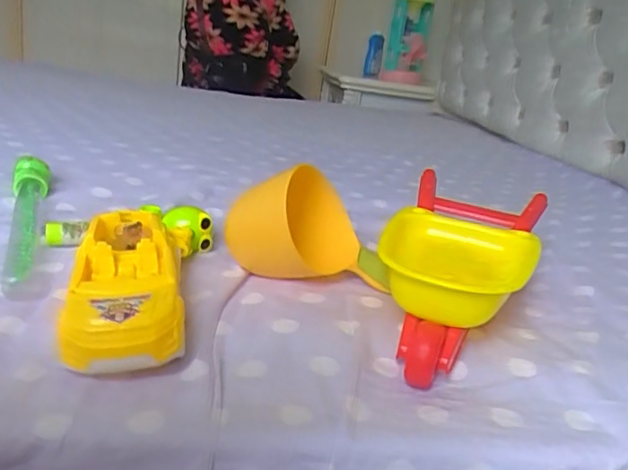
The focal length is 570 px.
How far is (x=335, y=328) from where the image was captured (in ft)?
1.644

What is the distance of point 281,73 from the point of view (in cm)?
217.4

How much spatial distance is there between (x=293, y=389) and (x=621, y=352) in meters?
0.305

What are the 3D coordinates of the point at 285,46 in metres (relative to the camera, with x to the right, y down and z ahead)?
(-0.102, -0.681, 2.048)

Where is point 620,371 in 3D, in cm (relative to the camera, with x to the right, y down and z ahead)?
(26.0, 11.6, 48.1)

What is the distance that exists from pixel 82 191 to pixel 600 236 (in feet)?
2.325

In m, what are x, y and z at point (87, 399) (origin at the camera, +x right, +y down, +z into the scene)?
(-0.149, 0.109, 0.375)

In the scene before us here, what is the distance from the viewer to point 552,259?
2.307ft

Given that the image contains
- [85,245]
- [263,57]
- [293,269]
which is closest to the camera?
[85,245]

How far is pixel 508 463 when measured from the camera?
0.392 metres

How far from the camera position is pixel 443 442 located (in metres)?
0.400

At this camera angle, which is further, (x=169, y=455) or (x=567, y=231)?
(x=567, y=231)

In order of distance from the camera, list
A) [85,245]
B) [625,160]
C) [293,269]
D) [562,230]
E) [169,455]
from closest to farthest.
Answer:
1. [169,455]
2. [85,245]
3. [293,269]
4. [562,230]
5. [625,160]

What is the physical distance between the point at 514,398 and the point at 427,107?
1540 mm

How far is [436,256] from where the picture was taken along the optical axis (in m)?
0.552

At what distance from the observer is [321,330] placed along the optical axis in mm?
494

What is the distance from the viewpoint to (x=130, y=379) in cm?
40.5

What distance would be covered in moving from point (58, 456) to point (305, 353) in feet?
0.625

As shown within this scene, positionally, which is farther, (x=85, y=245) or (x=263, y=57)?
(x=263, y=57)

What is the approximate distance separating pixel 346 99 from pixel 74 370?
70.14 inches

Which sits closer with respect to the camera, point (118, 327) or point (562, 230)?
point (118, 327)

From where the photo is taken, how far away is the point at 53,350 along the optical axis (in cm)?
41.8

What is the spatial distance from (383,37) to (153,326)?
1.800m
